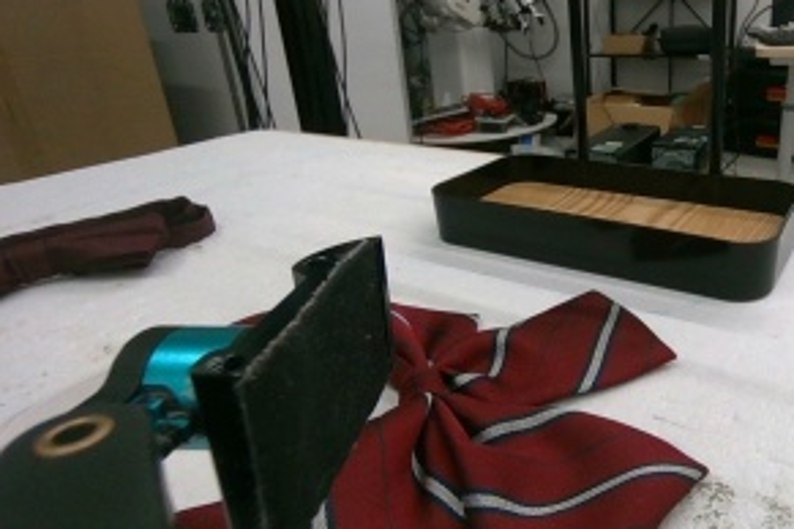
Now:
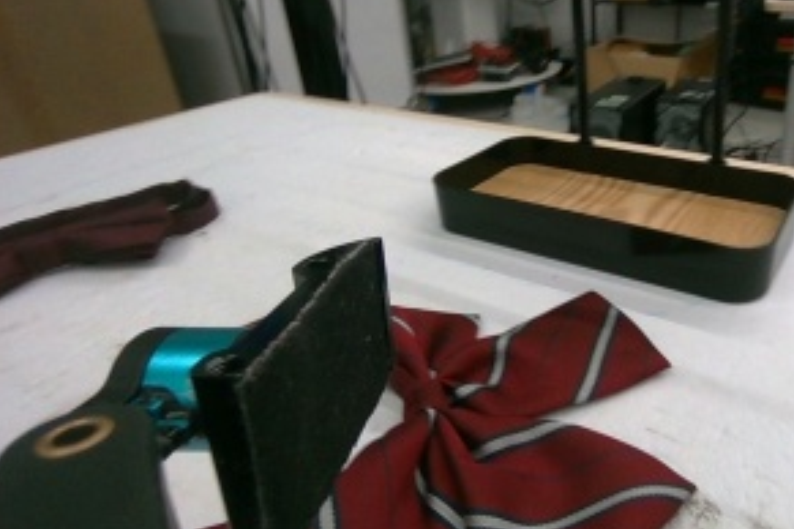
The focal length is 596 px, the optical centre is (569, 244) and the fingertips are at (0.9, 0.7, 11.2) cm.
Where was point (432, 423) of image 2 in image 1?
[429, 407]
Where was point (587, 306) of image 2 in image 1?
[590, 303]
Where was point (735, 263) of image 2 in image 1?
[737, 265]
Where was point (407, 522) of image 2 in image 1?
[403, 503]
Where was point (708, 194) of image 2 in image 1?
[707, 205]
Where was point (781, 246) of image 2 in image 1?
[783, 249]
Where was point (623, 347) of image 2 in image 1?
[627, 340]
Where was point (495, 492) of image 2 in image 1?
[496, 473]
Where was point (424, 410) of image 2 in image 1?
[421, 394]
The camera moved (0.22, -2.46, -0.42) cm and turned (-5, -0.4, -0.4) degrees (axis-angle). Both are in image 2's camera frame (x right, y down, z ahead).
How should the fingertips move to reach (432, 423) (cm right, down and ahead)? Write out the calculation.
In image 1: (429, 407)
Lens distortion: small
Without the rotation = (429, 407) rotated by (5, 0.4, 0.4) degrees = (435, 351)
Parallax in y = 351 - 423 = -72 px
Pixels from centre = 351 - 244 = 107 px
Depth = (focal length × move down - pixels from centre × move ahead) / parallax = (596 × (-2.46) - 107 × (-0.42)) / (-72) = (-1466.16 - (-44.94)) / (-72) = -1421.22 / (-72) = 19.7 cm
Right of the camera = (x - centre x) × depth / focal length = (432 - 569) × 19.7 / 596 = -4.5 cm
Down from the camera = (y - centre y) × depth / focal length = (423 - 244) × 19.7 / 596 = 5.9 cm
From the fingertips = (right, down, depth) - fingertips = (-4.5, 5.9, 19.7) - (0.9, 0.7, 11.2) = (-5.4, 5.2, 8.5) cm
Would the fingertips close on that exact spot? no
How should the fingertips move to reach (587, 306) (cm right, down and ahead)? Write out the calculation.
In image 1: (590, 303)
Lens distortion: small
Without the rotation = (590, 303) rotated by (5, 0.4, 0.4) degrees = (594, 251)
Parallax in y = 251 - 306 = -55 px
Pixels from centre = 251 - 244 = 7 px
Depth = (focal length × move down - pixels from centre × move ahead) / parallax = (596 × (-2.46) - 7 × (-0.42)) / (-55) = (-1466.16 - (-2.94)) / (-55) = -1463.22 / (-55) = 26.6 cm
Right of the camera = (x - centre x) × depth / focal length = (587 - 569) × 26.6 / 596 = 0.8 cm
Down from the camera = (y - centre y) × depth / focal length = (306 - 244) × 26.6 / 596 = 2.8 cm
From the fingertips = (right, down, depth) - fingertips = (0.8, 2.8, 26.6) - (0.9, 0.7, 11.2) = (-0.1, 2.1, 15.4) cm
Would the fingertips close on that exact spot? no
